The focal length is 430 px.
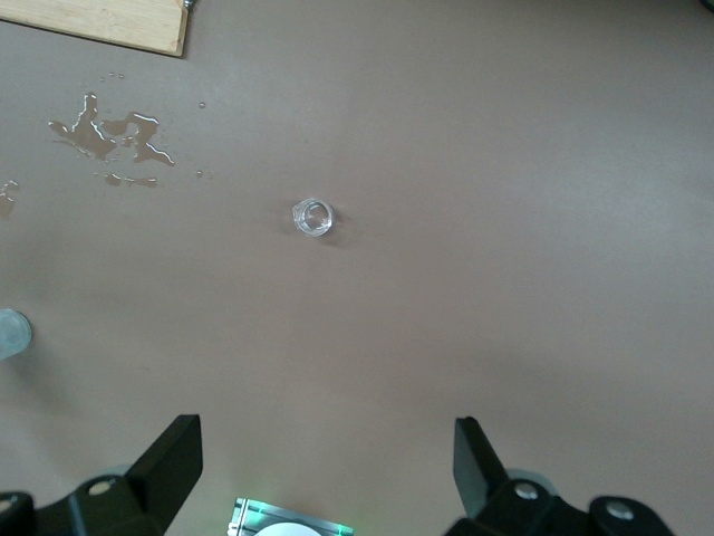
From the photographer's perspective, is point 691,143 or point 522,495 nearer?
point 522,495

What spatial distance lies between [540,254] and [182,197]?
0.517 meters

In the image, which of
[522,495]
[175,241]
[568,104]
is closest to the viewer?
[522,495]

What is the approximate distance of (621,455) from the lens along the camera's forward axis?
651 mm

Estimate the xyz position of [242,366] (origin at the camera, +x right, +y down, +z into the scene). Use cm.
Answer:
(-17.8, 14.7, 65.5)

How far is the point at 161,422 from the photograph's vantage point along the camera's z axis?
0.676 m

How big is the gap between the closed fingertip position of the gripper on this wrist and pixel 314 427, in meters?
0.538

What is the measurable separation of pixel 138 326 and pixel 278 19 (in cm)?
48.5

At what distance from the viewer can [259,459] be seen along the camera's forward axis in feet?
2.228

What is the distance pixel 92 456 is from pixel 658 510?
2.949ft

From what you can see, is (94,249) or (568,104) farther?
(94,249)

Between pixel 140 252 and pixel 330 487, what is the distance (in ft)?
1.528

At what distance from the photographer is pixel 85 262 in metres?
0.640

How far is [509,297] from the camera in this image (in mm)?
621

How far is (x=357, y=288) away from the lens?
0.628m

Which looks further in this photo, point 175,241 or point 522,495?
point 175,241

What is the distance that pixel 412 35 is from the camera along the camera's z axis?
0.569 m

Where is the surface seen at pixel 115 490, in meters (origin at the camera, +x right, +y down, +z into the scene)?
(-0.058, 0.053, 0.102)

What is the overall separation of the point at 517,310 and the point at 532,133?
0.248m

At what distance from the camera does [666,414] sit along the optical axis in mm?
638

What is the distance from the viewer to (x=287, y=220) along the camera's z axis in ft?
2.023

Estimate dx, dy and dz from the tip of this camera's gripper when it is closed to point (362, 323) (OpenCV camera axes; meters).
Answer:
(0.014, 0.018, 0.472)

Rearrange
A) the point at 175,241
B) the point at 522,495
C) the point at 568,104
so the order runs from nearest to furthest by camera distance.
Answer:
the point at 522,495 < the point at 568,104 < the point at 175,241

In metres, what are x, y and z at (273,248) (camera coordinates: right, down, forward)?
(-0.124, -0.031, 0.624)

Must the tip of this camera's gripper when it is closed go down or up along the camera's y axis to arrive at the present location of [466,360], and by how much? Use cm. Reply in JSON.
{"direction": "down", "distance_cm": 7.3}

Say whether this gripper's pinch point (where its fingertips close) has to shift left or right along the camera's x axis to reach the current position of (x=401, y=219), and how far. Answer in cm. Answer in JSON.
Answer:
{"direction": "right", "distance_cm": 6.9}

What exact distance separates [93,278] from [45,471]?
34.0 centimetres
